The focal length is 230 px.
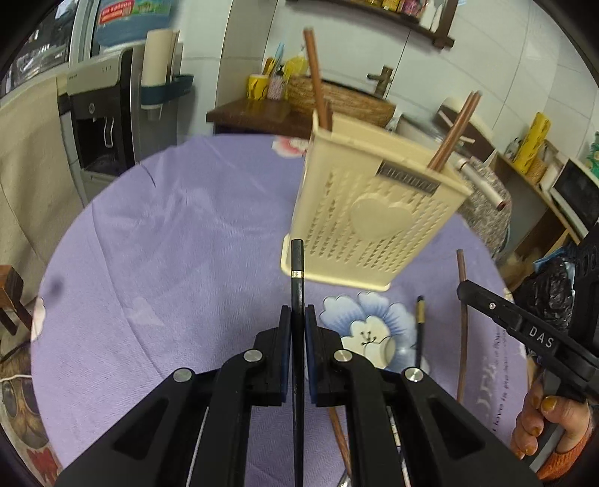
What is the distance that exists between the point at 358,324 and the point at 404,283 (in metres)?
0.10

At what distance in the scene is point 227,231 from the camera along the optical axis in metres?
0.26

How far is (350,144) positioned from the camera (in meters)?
0.13

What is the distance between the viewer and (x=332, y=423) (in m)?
0.15

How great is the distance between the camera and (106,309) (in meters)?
0.16

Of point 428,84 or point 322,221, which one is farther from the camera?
point 428,84

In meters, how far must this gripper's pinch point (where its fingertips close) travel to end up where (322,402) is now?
0.07

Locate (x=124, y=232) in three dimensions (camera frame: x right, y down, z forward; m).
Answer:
(-0.216, -0.026, 0.224)

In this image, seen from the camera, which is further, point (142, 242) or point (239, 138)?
point (239, 138)

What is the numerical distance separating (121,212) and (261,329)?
0.810 ft

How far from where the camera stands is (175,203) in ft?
0.89

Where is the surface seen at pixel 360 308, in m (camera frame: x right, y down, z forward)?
(0.066, 0.060, 0.236)

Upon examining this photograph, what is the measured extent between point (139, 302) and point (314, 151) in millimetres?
205

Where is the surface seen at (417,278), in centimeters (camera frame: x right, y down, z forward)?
(16.4, 3.5, 28.4)

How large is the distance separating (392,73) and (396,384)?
44.92 inches

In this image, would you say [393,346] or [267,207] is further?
[267,207]

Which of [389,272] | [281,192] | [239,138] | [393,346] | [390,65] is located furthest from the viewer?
[390,65]

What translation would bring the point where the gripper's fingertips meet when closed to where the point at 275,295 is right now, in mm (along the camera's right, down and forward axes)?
(-23, 8, 95)

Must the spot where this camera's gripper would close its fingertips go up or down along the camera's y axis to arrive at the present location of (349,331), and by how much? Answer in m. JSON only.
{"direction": "down", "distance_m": 0.044}

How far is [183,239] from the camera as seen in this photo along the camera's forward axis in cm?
24.1

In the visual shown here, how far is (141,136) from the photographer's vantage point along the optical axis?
20.51 inches

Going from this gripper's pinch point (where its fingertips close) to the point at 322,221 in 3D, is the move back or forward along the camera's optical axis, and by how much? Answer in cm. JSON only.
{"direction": "forward", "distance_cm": 5.7}

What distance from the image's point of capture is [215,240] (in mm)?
251

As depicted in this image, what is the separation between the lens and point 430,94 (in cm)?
74.5

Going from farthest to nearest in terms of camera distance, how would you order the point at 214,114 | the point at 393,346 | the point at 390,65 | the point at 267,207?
the point at 390,65 > the point at 214,114 > the point at 267,207 > the point at 393,346

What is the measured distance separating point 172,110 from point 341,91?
1.907 ft

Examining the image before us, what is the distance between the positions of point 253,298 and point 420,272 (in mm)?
229
